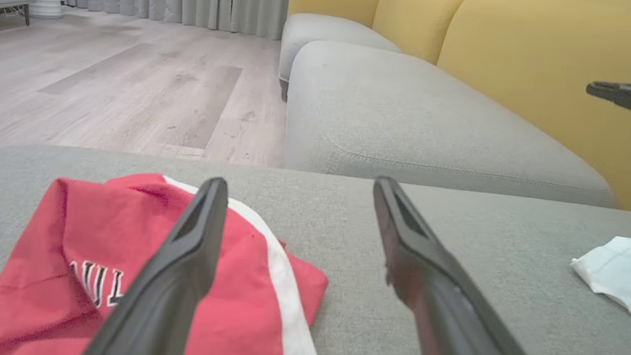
Question: Tell me which of the point at x=247, y=262 and the point at x=86, y=130 sits nearer to the lens. Use a full sentence.
Answer: Of the point at x=86, y=130 and the point at x=247, y=262, the one nearer the lens is the point at x=247, y=262.

Question: Give me the depth of the point at x=76, y=224. Use a full sentence.
Answer: The estimated depth of the point at x=76, y=224 from the camera is 165 mm.

Question: Need depth of the point at x=117, y=111 from the camera. Use a full sentence.
Answer: The point at x=117, y=111 sits 1352 mm from the camera.

Question: How far off is the point at x=266, y=51 from whoever took this picture? Use a full sentence.
Answer: The z-distance from the camera to the point at x=266, y=51 is 2814 mm.

